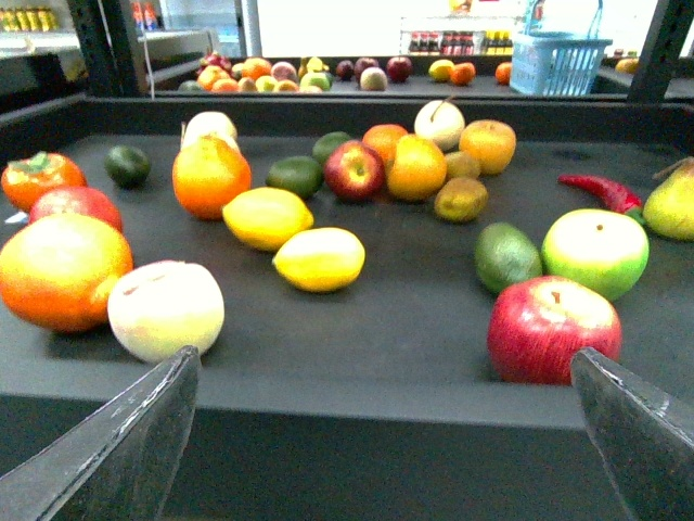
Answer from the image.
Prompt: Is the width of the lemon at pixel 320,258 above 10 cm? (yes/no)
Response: No

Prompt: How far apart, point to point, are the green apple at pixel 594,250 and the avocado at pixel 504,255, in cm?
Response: 7.1 cm

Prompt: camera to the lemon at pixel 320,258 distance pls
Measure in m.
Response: 0.383 m

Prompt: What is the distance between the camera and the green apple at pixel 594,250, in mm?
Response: 358 mm

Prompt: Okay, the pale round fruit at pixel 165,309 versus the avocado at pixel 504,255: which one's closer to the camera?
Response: The pale round fruit

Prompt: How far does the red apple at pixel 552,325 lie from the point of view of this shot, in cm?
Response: 25.1 cm

